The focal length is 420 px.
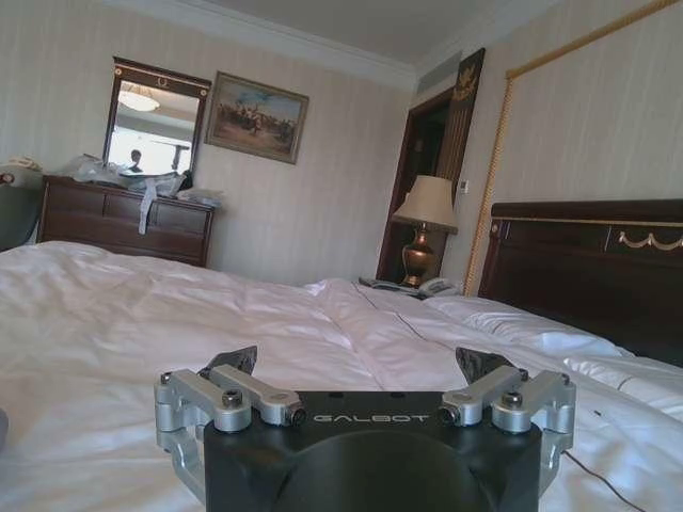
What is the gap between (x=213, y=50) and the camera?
352.3cm

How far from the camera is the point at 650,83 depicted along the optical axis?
160.5cm

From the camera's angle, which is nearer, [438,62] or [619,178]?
[619,178]

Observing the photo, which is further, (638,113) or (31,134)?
(31,134)

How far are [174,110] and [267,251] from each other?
4.646 feet

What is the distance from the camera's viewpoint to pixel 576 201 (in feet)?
5.842

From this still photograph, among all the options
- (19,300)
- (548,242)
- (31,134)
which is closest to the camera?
(19,300)

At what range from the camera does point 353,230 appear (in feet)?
13.159

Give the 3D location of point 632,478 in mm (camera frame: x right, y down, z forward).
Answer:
(379, 283, 533)

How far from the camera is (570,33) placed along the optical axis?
2066mm

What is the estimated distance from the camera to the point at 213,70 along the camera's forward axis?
11.623 feet

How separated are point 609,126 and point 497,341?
4.125 feet

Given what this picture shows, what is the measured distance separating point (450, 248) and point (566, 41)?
52.10 inches

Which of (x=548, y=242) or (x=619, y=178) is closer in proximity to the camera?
(x=619, y=178)

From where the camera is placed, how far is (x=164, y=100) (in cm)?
343.0

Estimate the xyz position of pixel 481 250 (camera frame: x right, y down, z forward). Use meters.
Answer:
(0.861, -0.048, 2.481)

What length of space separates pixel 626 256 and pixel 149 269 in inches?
69.44

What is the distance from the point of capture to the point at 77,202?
116.80 inches

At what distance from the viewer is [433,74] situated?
3582mm

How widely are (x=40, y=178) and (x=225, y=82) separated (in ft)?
5.299

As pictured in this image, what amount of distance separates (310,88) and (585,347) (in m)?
3.160

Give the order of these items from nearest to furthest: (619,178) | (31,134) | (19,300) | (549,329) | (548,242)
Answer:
1. (19,300)
2. (549,329)
3. (619,178)
4. (548,242)
5. (31,134)

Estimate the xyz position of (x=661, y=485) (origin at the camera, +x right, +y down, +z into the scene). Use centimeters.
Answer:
(41.0, 28.9, 52.6)
